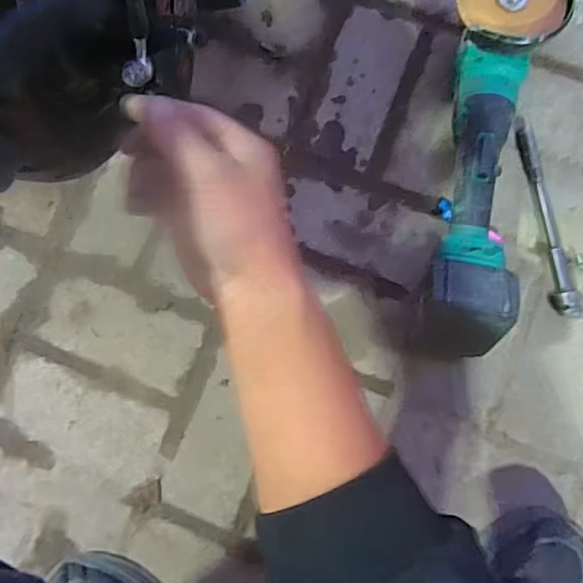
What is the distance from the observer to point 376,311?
59.5 cm

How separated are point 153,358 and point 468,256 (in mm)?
338

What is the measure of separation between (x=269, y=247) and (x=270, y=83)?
39.0 centimetres

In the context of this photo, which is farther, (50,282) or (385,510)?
(50,282)

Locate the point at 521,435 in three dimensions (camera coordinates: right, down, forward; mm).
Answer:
(234, 143, 593)

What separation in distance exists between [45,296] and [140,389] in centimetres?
14.9

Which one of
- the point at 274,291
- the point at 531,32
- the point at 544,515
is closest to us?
the point at 274,291

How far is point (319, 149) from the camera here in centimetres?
59.7

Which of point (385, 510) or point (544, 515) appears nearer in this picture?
point (385, 510)

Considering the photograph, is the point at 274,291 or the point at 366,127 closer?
the point at 274,291

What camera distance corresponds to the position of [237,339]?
0.297 meters

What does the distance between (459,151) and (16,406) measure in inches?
21.15

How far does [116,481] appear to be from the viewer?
1.973ft

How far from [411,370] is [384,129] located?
25.9cm

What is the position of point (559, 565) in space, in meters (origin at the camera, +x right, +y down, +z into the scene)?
(0.242, 0.245, 0.542)

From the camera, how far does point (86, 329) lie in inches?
23.91

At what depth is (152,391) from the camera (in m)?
0.601

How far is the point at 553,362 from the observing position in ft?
1.943

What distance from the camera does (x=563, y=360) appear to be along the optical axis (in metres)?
0.592

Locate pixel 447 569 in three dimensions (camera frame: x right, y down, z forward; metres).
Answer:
(0.071, 0.125, 0.271)

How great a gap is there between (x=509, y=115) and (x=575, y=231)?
0.151 metres

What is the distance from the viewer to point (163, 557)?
0.605 metres

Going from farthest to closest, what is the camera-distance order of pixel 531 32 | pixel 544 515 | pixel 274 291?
1. pixel 544 515
2. pixel 531 32
3. pixel 274 291
